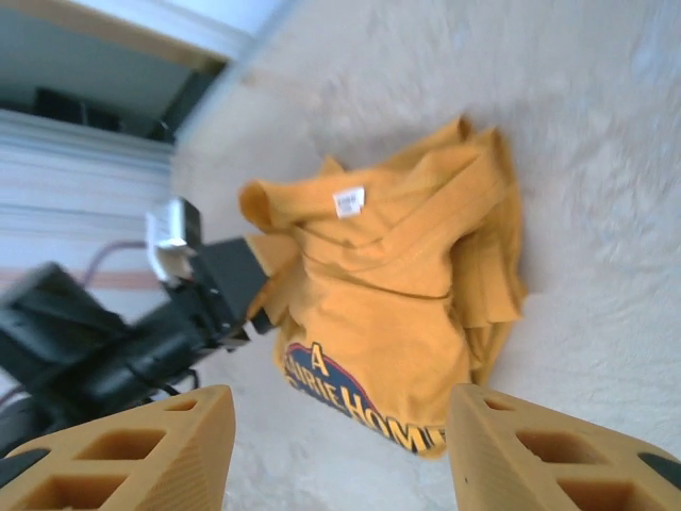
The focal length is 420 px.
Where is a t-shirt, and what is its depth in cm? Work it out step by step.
Location: (395, 266)
Edges: (372, 167), (437, 455)
Apparent size = √((437 − 372)² + (455 − 167)²) = 295 px
True size ≈ 17.2 cm
Depth = focal length × true size ÷ apparent size = 420 × 17.2 ÷ 295 = 24.5 cm
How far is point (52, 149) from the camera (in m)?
0.717
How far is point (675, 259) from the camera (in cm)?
17.9
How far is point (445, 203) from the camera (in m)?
0.222
